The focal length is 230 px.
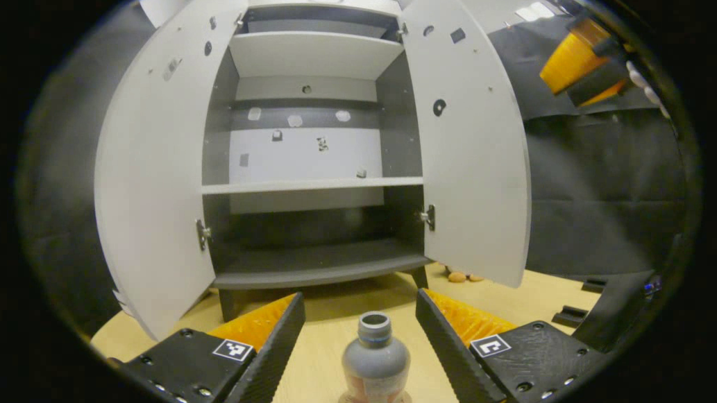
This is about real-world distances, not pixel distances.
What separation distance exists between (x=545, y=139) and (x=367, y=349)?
4.305 feet

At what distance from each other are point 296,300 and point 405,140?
50.8 centimetres

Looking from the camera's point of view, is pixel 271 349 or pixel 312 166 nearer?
pixel 271 349

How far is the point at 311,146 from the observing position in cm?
64.6

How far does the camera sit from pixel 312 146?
647mm

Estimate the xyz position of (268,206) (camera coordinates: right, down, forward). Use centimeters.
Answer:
(-24.9, 1.6, 57.8)

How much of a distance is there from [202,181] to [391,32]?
2.289 feet

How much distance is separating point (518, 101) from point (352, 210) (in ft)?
3.62

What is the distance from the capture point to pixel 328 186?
15.16 inches

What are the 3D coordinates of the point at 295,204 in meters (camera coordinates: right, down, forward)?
(-0.176, 0.012, 0.601)

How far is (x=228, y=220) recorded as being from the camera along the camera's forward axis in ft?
1.66

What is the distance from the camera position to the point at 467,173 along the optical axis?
0.34m

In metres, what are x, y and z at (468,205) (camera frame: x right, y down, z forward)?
(0.182, 0.009, 0.338)

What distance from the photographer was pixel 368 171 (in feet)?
2.30

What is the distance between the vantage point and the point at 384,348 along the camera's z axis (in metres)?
0.14

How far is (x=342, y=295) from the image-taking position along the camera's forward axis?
51.3 cm

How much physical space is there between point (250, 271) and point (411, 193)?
1.349 feet

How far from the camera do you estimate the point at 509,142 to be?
0.803ft

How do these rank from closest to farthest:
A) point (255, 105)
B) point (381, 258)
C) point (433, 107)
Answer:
point (433, 107) → point (381, 258) → point (255, 105)

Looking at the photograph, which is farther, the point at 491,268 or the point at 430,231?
the point at 430,231

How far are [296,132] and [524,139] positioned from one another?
0.60 meters

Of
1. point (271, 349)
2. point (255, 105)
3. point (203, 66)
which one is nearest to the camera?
point (271, 349)

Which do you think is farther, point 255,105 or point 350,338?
point 255,105
